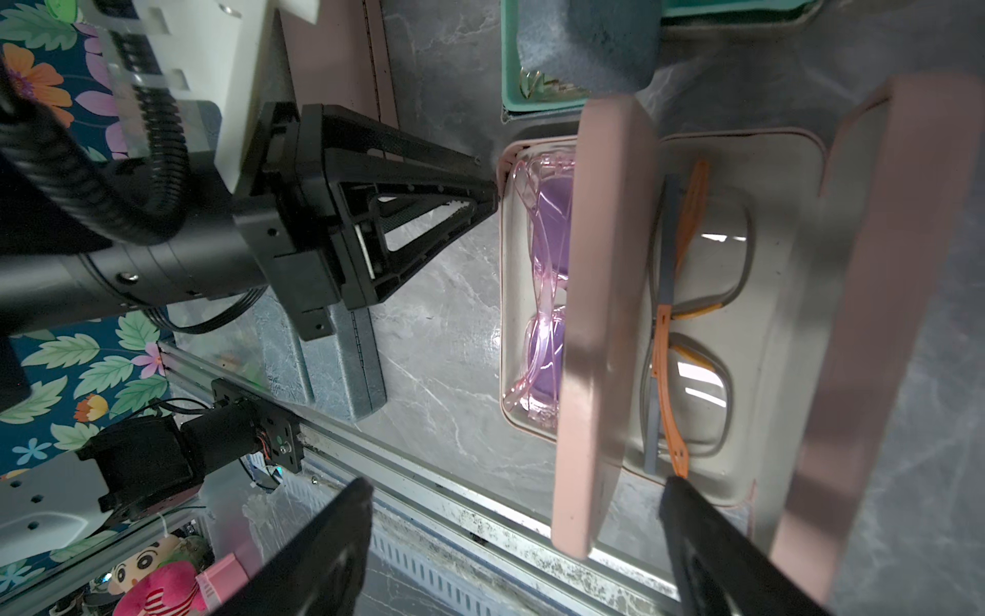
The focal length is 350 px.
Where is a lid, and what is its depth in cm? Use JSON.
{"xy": [613, 204], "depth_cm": 10.3}
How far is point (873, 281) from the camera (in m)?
0.079
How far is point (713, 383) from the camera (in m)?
0.173
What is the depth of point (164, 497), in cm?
36.0
